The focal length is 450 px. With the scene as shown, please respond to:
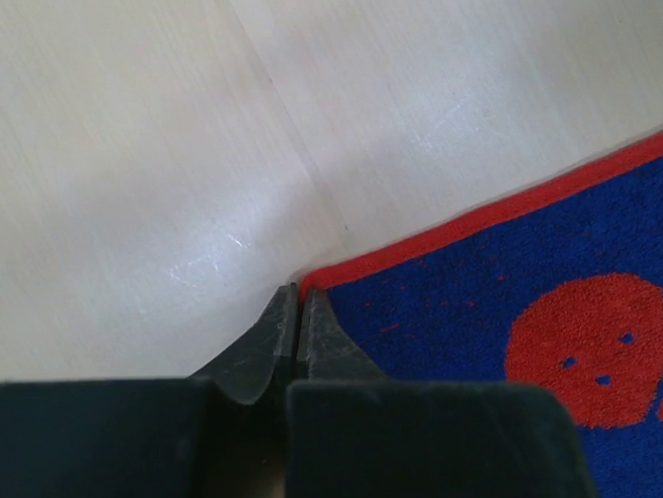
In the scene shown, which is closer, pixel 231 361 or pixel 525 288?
pixel 231 361

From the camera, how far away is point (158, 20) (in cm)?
14.3

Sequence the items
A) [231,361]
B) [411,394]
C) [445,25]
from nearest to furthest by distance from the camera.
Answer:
[411,394], [231,361], [445,25]

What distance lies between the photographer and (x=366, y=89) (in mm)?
144

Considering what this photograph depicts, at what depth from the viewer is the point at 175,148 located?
148 mm

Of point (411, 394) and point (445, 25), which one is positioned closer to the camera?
point (411, 394)

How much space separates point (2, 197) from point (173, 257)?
64 mm

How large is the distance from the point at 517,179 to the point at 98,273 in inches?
5.72

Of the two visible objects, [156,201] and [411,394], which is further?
[156,201]

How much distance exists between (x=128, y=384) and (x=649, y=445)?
0.184 m

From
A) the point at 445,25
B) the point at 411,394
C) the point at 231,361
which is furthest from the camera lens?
the point at 445,25

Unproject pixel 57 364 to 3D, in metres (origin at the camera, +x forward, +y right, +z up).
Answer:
(0.161, -0.100, -0.042)

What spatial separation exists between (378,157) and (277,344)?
0.252 feet

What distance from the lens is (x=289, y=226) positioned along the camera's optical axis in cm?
15.1

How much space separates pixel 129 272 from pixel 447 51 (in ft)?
0.422

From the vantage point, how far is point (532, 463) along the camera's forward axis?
0.030 m

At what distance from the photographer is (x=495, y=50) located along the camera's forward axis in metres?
0.141

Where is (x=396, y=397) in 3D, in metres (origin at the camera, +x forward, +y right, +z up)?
(0.033, 0.005, -0.011)

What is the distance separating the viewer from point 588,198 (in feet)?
0.477

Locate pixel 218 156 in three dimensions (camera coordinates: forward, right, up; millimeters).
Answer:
(148, -37, 31)

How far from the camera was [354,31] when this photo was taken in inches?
5.56

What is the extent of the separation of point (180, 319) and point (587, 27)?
16.3 centimetres

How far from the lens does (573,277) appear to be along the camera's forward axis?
0.485 ft
